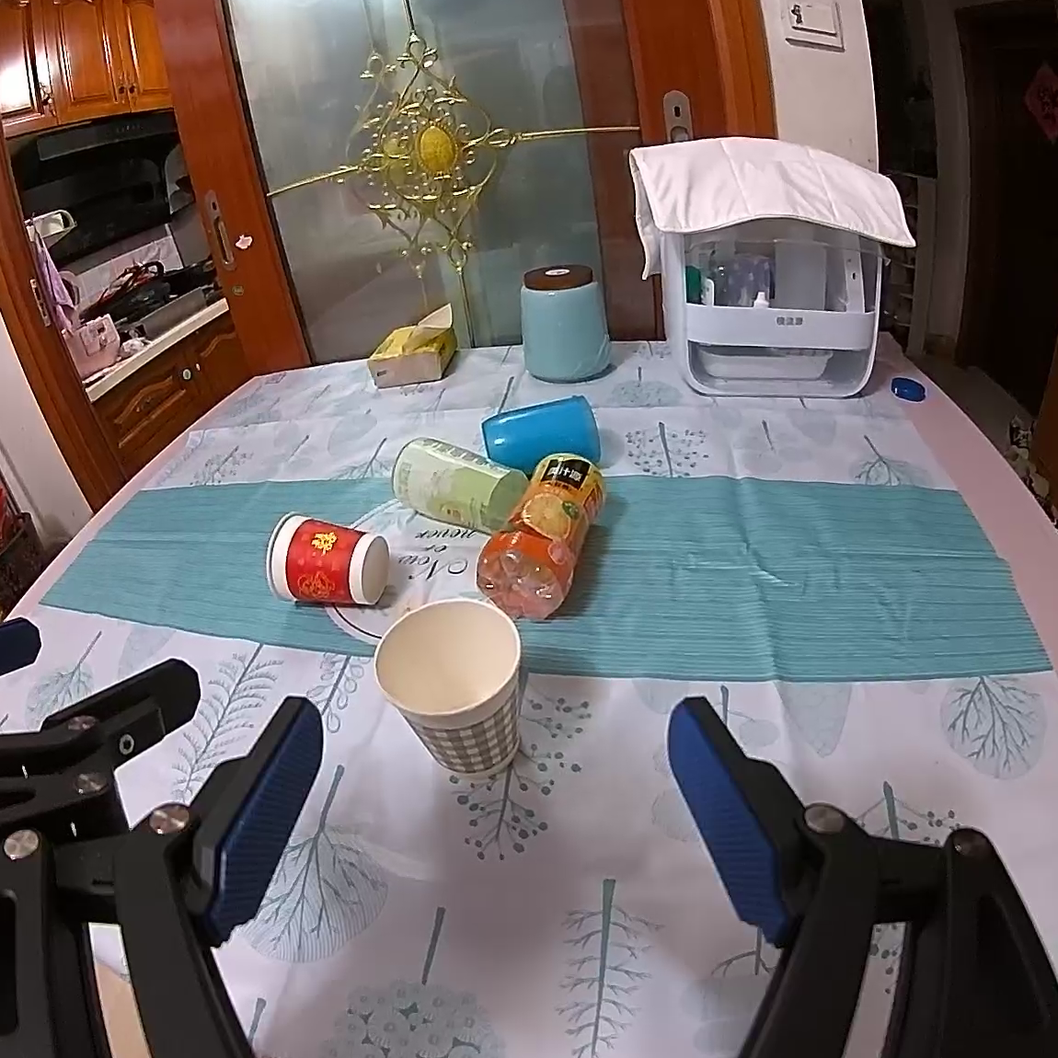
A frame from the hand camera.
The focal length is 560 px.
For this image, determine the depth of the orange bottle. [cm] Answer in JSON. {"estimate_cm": 35.8}
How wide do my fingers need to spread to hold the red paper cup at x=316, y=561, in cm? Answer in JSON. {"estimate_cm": 6.0}
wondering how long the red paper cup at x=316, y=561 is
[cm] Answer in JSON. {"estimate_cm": 9.3}
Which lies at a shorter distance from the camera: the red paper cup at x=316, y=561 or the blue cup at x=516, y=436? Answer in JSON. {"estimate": "red paper cup"}
